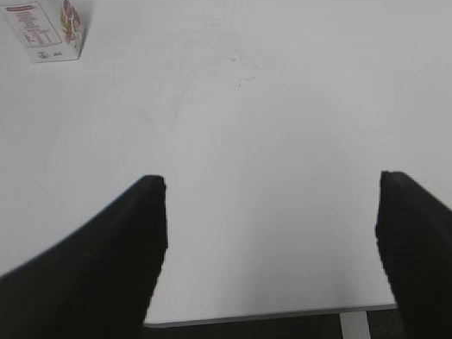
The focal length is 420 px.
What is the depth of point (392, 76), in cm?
45.7
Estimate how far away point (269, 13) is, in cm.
51.7
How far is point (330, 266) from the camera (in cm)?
33.6
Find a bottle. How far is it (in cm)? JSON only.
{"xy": [41, 15], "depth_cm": 41.3}
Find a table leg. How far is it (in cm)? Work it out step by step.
Pixel: (354, 325)
Opposite edges: (340, 326), (367, 325)
Size in pixels = √((367 − 340)² + (326 − 325)²) = 27 px
Actual size ≈ 2.0 cm
Depth = focal length × actual size ÷ size in pixels = 420 × 2.0 ÷ 27 = 31.1 cm
